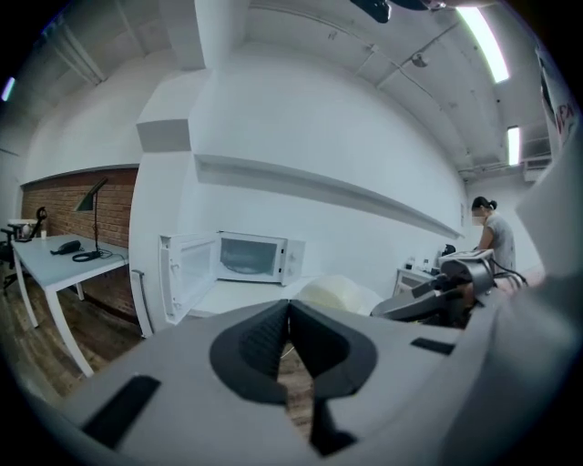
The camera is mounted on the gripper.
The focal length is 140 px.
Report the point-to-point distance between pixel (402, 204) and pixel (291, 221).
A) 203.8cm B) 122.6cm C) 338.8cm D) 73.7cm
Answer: B)
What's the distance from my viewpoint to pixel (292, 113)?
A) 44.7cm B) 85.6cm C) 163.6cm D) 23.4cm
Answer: B)
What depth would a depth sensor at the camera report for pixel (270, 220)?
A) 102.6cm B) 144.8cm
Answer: A)
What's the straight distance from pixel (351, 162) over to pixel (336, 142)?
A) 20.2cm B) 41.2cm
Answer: A)
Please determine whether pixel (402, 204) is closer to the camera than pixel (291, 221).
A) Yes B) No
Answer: B)
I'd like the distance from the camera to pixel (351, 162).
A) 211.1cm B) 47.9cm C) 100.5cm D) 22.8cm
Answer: C)
